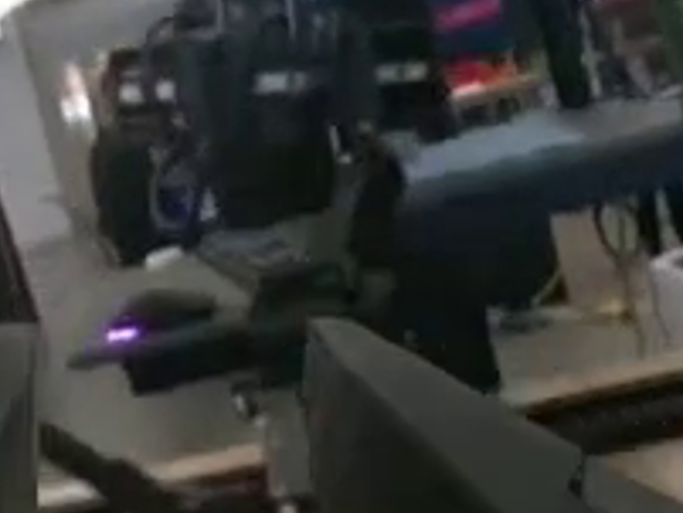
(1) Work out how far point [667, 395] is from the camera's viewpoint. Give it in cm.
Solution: 82.3
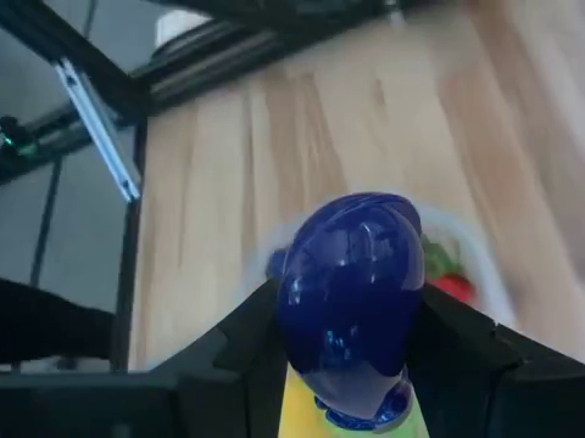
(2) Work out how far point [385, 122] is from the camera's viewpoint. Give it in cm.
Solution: 33.2
